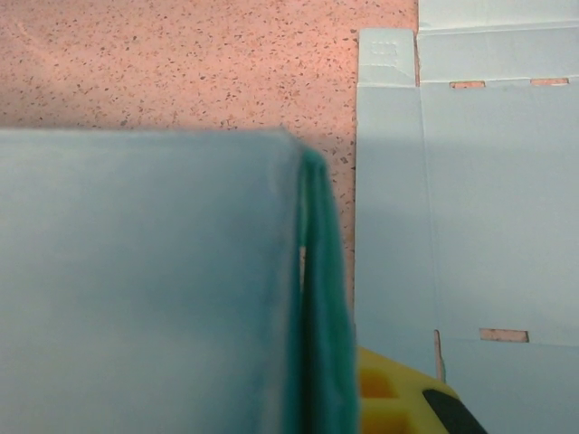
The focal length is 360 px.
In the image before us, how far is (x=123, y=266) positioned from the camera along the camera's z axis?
148 millimetres

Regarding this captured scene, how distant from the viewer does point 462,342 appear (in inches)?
6.23

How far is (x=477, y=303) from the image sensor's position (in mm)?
164

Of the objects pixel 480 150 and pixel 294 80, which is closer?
pixel 480 150

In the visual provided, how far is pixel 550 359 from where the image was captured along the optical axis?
0.151 metres

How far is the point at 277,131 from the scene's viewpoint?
219 mm

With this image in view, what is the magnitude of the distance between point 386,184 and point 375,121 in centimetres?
4.3

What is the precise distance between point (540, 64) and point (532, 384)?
18.1cm

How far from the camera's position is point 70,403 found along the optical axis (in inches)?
4.26

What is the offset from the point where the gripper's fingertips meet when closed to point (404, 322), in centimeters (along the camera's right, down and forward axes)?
(5.2, 1.3, 7.2)

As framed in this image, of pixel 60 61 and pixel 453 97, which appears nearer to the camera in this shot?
pixel 453 97

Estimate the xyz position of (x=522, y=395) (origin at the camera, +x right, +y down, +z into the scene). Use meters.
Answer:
(0.097, 0.073, 0.147)

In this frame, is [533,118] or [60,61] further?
[60,61]

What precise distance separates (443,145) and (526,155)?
4.2 centimetres

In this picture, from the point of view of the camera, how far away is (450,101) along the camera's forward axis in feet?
0.688

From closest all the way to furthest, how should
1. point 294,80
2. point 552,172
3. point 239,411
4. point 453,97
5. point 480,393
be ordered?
point 239,411 → point 480,393 → point 552,172 → point 453,97 → point 294,80

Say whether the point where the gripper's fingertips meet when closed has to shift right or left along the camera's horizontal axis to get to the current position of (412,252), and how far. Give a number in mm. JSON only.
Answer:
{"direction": "right", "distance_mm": 60}

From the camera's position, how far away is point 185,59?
25.9 centimetres

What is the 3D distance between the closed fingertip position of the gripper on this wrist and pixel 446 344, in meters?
0.098

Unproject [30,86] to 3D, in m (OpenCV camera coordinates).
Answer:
(-0.203, -0.105, 0.273)

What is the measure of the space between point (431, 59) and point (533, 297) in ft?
0.504

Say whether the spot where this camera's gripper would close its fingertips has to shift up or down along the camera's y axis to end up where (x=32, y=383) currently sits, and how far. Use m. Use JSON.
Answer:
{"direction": "down", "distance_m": 0.018}

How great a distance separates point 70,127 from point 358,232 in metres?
0.214

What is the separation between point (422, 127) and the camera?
0.674ft

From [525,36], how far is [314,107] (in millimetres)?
140

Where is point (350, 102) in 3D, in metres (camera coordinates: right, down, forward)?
(0.037, -0.074, 0.221)

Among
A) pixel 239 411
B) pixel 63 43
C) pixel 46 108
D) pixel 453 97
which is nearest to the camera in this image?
pixel 239 411
